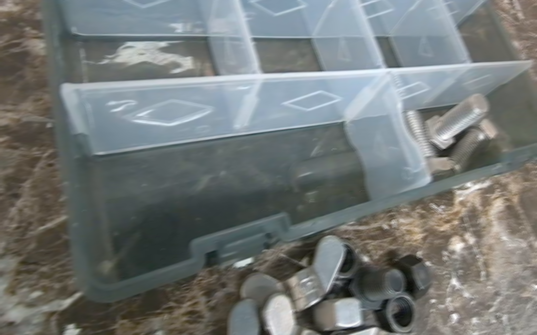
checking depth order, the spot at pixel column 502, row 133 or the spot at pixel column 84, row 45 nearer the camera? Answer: The spot at pixel column 84, row 45
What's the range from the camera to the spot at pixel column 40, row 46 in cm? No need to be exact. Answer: 20 cm
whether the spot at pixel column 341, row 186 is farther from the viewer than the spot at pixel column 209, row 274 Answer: Yes
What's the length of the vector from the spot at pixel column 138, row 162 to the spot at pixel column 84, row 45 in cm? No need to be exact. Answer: 7 cm
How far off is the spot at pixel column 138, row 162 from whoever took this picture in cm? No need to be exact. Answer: 19 cm
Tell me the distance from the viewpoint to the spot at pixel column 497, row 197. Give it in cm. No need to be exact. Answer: 26 cm
